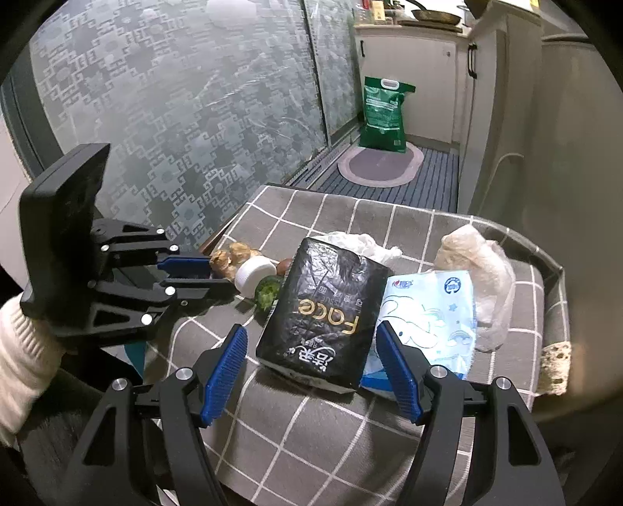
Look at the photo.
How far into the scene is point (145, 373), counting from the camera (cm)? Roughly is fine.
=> 15
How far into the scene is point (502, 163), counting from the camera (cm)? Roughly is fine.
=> 32
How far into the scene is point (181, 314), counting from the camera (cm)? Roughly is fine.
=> 15
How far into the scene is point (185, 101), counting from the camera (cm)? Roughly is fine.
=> 40
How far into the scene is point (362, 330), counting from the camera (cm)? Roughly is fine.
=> 11
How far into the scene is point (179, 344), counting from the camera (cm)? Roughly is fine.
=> 14
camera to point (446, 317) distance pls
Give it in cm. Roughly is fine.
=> 11
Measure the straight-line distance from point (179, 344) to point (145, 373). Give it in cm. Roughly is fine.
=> 6
